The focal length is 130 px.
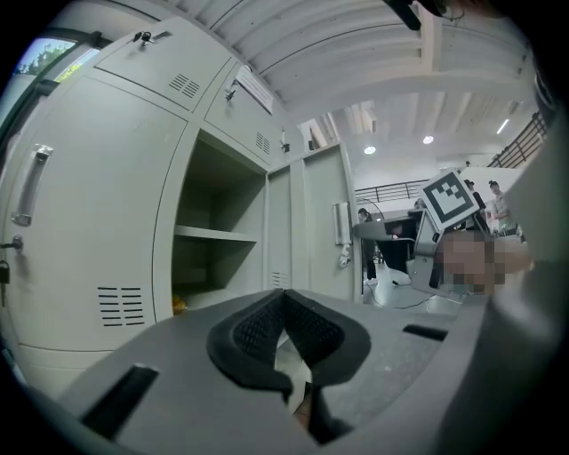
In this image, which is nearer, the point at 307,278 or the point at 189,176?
the point at 307,278

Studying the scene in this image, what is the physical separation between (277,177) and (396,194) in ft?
24.121

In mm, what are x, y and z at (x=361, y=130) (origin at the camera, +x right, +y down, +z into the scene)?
(2988, -3648, 4079)

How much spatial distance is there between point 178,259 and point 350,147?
6.645 m

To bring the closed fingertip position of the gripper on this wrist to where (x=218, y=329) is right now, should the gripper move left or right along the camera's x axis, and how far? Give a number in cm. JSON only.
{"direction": "left", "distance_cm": 4.0}

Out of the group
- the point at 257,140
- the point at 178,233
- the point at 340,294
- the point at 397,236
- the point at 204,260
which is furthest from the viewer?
the point at 204,260

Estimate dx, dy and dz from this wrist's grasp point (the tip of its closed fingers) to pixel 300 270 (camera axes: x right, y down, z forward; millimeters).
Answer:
(38, 64, 225)

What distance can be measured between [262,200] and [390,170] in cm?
723.7

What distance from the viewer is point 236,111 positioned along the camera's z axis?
0.319 metres

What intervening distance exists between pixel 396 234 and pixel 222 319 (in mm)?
220

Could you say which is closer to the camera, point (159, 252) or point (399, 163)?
point (159, 252)

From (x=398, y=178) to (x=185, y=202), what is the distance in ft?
24.966

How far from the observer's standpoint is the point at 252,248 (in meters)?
0.440

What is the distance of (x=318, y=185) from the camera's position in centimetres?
35.3

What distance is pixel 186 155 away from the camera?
0.689 ft

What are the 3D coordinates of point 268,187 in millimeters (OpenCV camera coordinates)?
(-48, -128, 437)

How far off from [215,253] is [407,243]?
651 mm

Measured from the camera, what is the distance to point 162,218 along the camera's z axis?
0.572 feet

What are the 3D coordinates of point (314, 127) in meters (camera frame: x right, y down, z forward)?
(0.990, -3.131, 3.683)

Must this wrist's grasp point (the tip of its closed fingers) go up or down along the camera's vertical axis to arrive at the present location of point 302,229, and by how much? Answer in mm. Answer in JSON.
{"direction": "up", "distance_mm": 42}

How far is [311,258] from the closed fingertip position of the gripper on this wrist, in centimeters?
23.7

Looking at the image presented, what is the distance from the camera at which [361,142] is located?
15.152 ft

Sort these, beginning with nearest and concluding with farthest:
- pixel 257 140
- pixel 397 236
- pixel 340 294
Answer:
pixel 397 236 < pixel 340 294 < pixel 257 140

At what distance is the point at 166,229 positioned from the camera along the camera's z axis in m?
0.180

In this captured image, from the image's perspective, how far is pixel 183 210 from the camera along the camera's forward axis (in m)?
0.531

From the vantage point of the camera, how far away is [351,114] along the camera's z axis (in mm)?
3534

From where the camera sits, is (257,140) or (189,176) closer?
(257,140)
